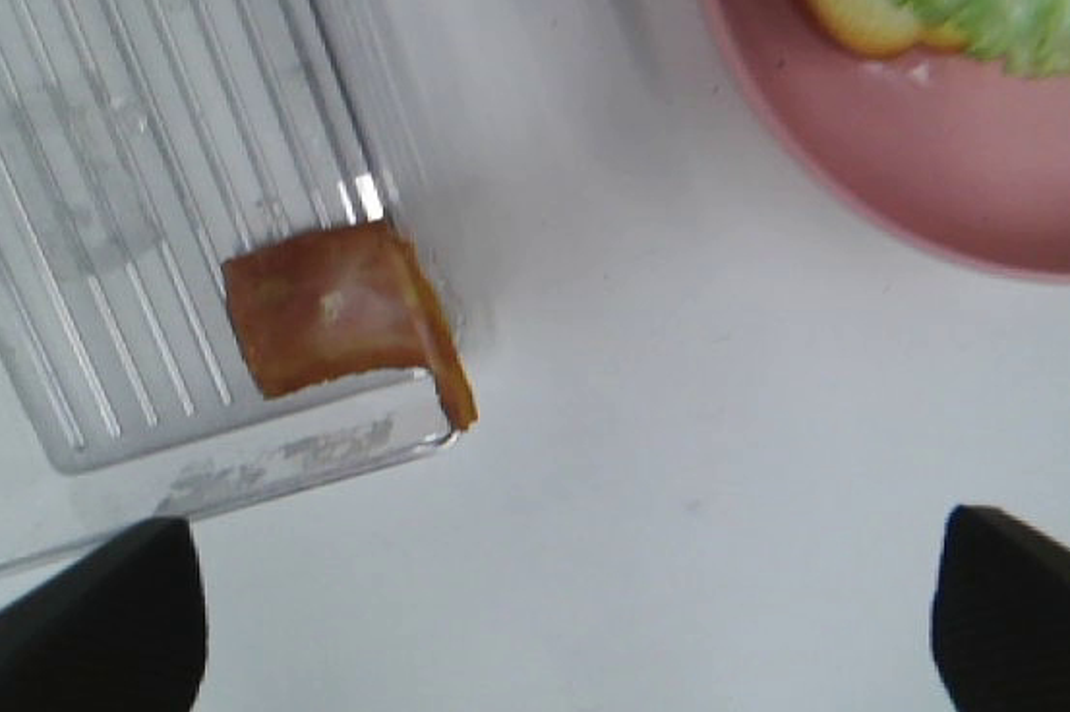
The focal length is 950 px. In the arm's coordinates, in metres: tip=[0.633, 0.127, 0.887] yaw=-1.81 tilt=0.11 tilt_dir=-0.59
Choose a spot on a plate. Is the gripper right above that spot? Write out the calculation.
Plate: at (1057, 177)
Spot straight below the gripper: (538, 295)
Gap right in the picture ≈ 0.142 m
Gap up in the picture ≈ 0.037 m
Picture right, in the arm's axes = (cos(yaw), sin(yaw)) = (cos(-1.81), sin(-1.81)) = (-0.237, -0.972)
Picture up, in the arm's axes = (-sin(yaw), cos(yaw)) = (0.972, -0.237)
Move = gap right * picture right + gap up * picture up = 0.142 * (-0.237, -0.972) + 0.037 * (0.972, -0.237) = (0.002, -0.147) m
Target = tip + move = (0.633, 0.127) + (0.002, -0.147) = (0.635, -0.020) m
Length of the move = sqrt(0.002^2 + (-0.147)^2) = 0.147 m
Lined up (within 0.02 m)? 0.147 >= 0.02, so no
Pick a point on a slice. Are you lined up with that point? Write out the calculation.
Slice: at (329, 304)
Spot straight below the gripper: (538, 295)
Gap right in the picture ≈ -0.059 m
Gap up in the picture ≈ -0.003 m
Picture right, in the arm's axes = (cos(yaw), sin(yaw)) = (cos(-1.81), sin(-1.81)) = (-0.237, -0.972)
Picture up, in the arm's axes = (-sin(yaw), cos(yaw)) = (0.972, -0.237)
Move = gap right * picture right + gap up * picture up = -0.059 * (-0.237, -0.972) + (-0.003) * (0.972, -0.237) = (0.011, 0.058) m
Target = tip + move = (0.633, 0.127) + (0.011, 0.058) = (0.644, 0.185) m
Length of the move = sqrt(0.011^2 + 0.058^2) = 0.059 m
Lined up (within 0.02 m)? 0.059 >= 0.02, so no
